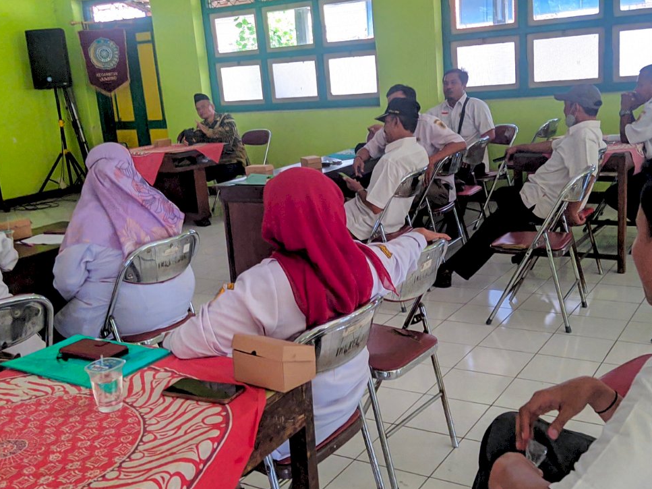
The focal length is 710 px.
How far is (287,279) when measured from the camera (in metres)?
1.78

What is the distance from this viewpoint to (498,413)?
8.91 feet

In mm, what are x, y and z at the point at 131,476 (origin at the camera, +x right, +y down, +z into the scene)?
(-315, 376, 1158)

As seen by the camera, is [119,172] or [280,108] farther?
[280,108]

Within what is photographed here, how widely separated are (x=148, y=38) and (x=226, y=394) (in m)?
7.88

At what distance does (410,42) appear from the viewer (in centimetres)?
684

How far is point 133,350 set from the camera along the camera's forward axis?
1.68 m

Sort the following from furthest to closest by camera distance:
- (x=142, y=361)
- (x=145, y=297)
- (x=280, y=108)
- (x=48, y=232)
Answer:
(x=280, y=108), (x=48, y=232), (x=145, y=297), (x=142, y=361)

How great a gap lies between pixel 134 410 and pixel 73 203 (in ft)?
25.7

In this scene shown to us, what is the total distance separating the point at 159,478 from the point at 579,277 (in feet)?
10.5

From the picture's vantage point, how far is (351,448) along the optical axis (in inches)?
101

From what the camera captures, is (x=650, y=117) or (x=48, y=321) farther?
(x=650, y=117)

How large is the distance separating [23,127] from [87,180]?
6580 millimetres

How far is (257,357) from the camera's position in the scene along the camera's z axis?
1425 millimetres

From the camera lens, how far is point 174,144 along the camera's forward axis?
733cm

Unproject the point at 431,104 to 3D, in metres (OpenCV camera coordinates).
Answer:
(1.03, -1.36, 6.89)

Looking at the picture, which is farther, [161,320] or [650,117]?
[650,117]

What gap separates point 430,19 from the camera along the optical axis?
668 centimetres

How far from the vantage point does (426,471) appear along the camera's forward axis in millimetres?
2365

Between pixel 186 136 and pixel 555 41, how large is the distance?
3.70 m

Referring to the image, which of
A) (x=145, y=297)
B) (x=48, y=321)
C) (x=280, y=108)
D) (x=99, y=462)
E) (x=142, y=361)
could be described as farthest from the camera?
(x=280, y=108)

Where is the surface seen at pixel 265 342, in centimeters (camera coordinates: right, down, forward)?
(-12, 20, 142)

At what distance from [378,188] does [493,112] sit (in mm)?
3098
